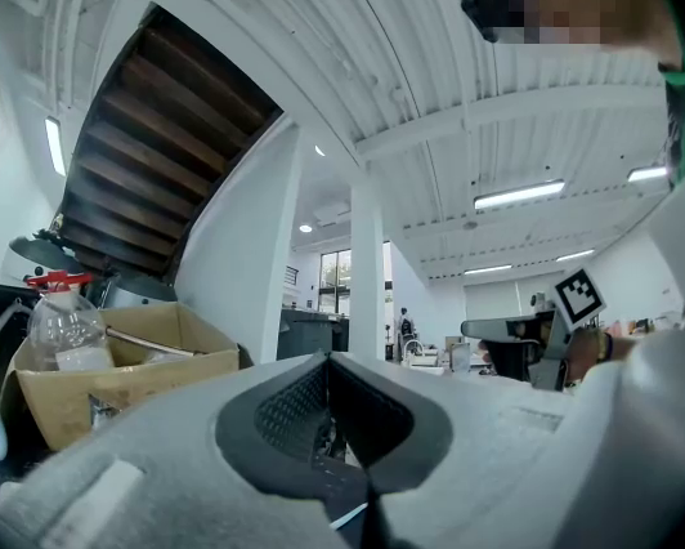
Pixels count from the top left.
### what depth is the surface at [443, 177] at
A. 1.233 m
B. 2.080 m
B. 2.080 m

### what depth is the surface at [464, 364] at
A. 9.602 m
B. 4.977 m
B. 4.977 m

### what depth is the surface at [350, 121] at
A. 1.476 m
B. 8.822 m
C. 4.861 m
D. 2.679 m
A. 1.476 m

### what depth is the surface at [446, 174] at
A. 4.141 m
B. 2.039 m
B. 2.039 m

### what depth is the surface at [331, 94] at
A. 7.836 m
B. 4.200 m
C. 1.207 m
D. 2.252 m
C. 1.207 m

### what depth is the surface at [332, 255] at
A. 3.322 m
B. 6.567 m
B. 6.567 m

